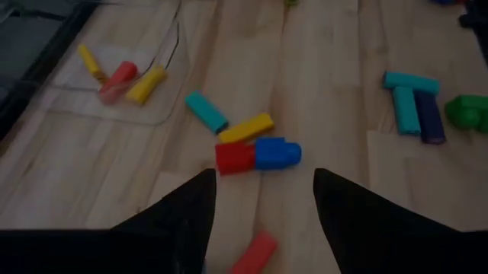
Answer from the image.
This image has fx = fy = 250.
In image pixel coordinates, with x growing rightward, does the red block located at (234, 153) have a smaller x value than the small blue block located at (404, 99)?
yes

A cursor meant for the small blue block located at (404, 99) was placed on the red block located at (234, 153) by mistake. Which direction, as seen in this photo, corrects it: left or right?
right

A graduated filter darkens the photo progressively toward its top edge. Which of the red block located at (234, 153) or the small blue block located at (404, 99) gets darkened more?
the small blue block

